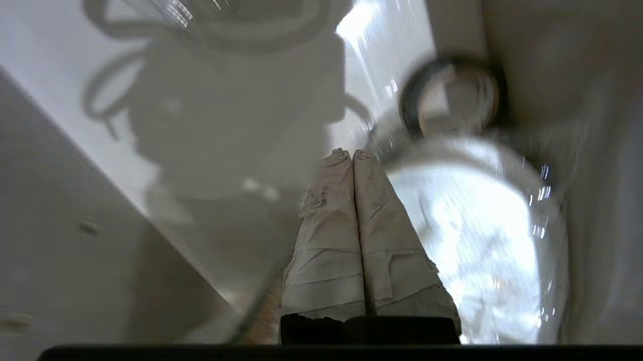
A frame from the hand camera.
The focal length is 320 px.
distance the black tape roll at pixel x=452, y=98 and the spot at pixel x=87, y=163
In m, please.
0.223m
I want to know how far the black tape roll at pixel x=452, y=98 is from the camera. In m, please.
0.196m
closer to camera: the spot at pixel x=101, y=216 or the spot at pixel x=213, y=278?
the spot at pixel x=101, y=216
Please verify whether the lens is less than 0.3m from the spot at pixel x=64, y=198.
yes
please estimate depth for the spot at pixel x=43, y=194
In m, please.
0.176m
